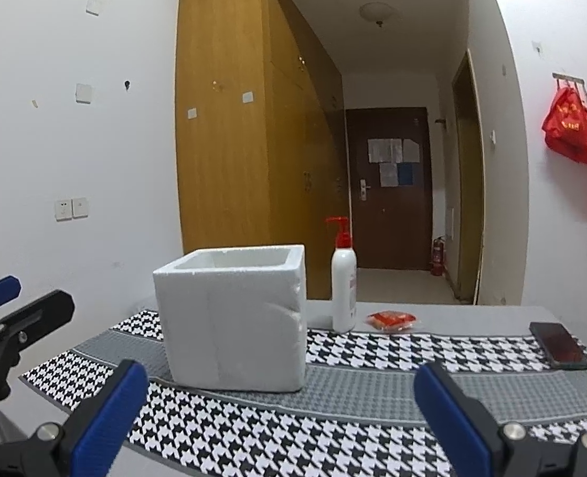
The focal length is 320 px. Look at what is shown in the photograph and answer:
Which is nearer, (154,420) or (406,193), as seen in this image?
(154,420)

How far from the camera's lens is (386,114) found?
374.9 cm

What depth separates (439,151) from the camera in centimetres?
359.4

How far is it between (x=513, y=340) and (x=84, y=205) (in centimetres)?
153.1

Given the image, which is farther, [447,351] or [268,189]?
[268,189]

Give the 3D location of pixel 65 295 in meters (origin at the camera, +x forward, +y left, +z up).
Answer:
(0.137, 0.120, -0.027)

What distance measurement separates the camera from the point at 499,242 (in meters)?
1.602

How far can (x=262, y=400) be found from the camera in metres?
0.358

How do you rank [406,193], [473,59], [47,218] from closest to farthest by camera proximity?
[47,218] < [473,59] < [406,193]

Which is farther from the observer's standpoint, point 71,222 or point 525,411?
point 71,222

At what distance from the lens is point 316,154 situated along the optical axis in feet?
8.287

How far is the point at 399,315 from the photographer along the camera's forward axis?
542 millimetres

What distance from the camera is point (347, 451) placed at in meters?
0.262

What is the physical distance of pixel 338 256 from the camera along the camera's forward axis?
1.769ft

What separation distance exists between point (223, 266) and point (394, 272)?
362.9 cm

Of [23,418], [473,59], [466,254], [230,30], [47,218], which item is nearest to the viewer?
[23,418]

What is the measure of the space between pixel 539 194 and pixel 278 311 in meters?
1.381

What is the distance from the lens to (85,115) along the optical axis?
1.157 metres

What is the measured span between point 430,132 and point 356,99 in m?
1.021

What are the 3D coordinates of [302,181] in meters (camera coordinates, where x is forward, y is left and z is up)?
(2.204, -0.063, 0.392)

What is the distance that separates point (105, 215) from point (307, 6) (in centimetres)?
227.0

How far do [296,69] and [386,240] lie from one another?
2.528 m

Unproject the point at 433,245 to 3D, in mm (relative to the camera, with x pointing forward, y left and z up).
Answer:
(3688, -1717, -61)
